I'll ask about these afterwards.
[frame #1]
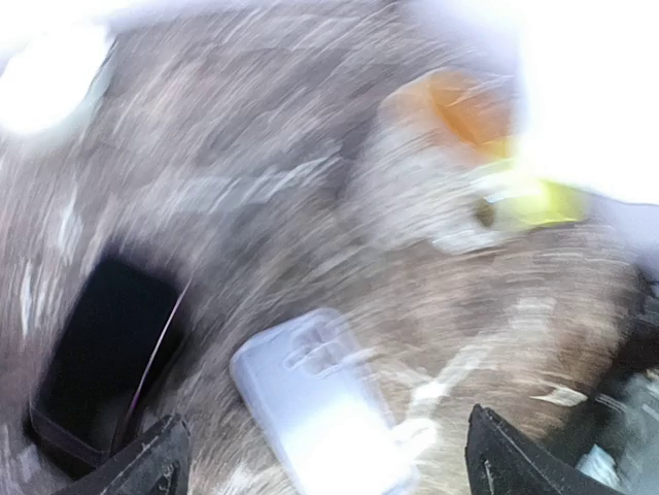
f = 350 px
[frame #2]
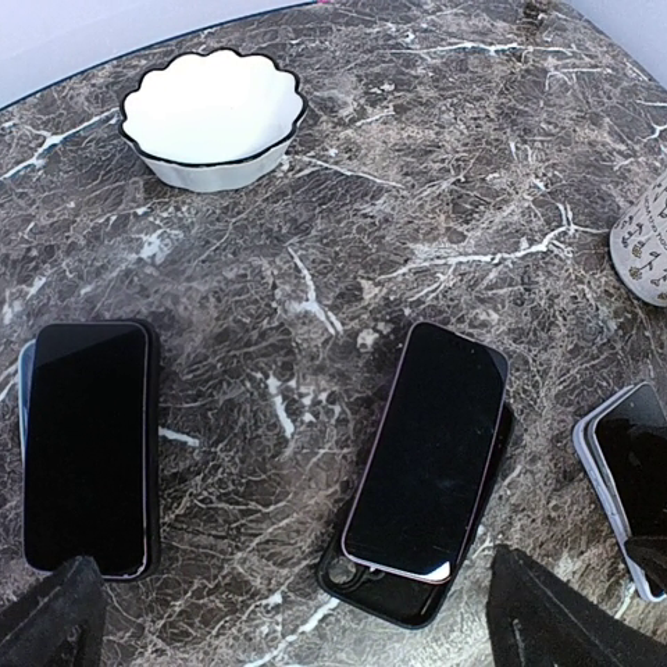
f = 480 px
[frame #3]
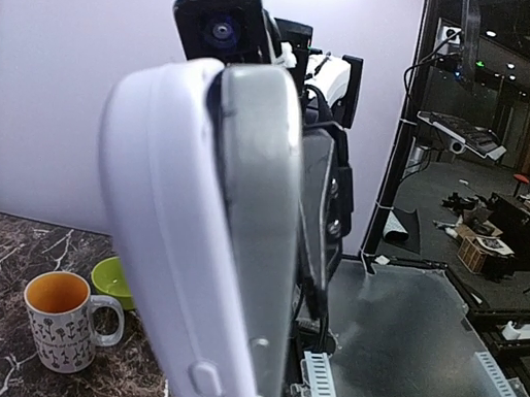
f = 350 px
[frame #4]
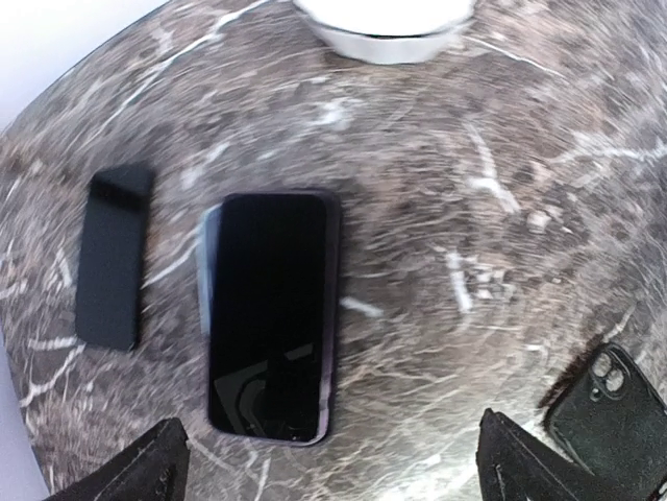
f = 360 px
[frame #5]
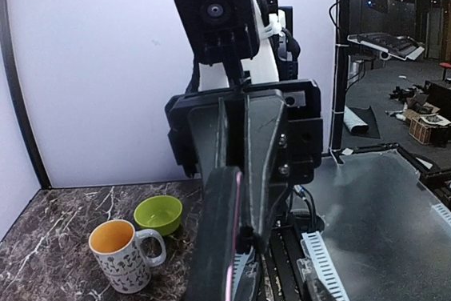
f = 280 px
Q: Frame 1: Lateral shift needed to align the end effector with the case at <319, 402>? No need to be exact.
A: left by 4 millimeters
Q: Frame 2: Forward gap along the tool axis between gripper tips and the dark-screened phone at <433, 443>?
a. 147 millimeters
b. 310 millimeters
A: a.
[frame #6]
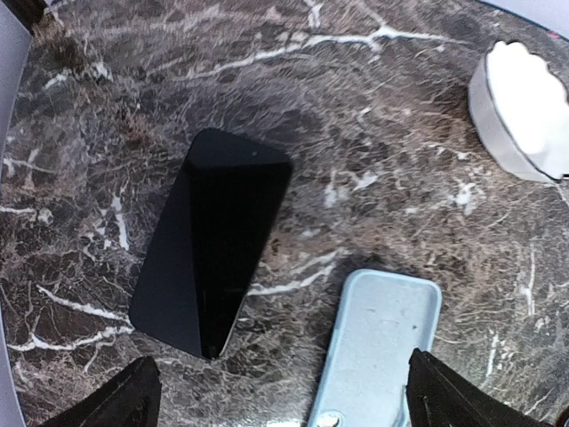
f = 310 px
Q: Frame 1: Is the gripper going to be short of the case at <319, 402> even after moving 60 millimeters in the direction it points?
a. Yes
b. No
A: a.
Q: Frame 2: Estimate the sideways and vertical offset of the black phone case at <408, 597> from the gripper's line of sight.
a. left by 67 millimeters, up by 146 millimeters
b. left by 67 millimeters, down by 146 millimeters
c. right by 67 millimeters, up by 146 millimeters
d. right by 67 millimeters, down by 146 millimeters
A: d.
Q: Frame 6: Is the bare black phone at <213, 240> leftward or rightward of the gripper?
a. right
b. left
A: b.
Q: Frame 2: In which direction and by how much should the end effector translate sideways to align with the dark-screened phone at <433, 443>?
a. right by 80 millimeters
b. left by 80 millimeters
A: a.
